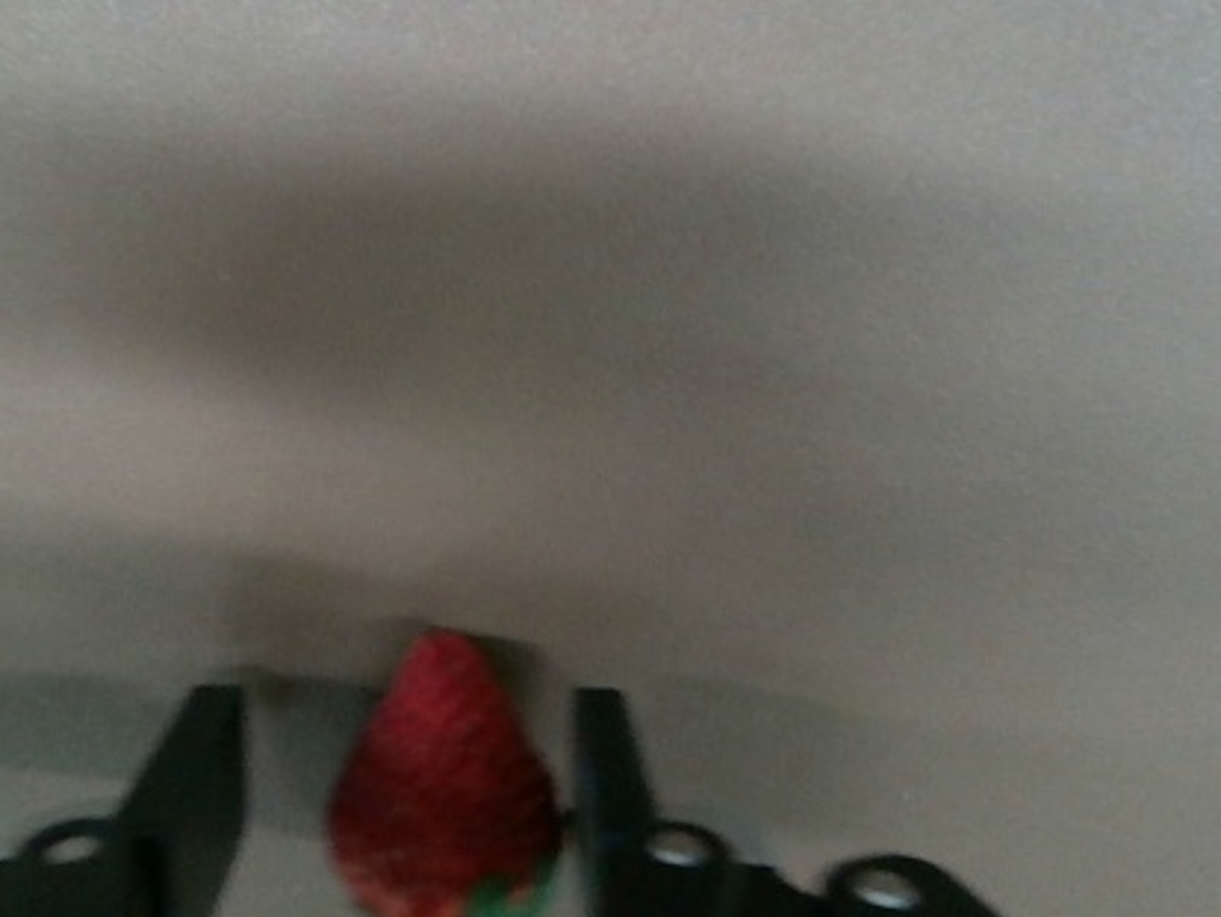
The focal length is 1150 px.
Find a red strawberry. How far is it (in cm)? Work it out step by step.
Position in the image: (443, 794)
Edge pixels: (329, 849), (538, 753)
Size in pixels = sqrt((538 - 329)**2 + (849 - 753)**2) = 230 px
True size ~ 2.9 cm
Depth = focal length * true size / size in pixels = 1150 * 2.9 / 230 = 14.5 cm
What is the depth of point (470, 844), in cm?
13.7
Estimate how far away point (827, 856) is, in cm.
17.3
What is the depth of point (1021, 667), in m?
0.166
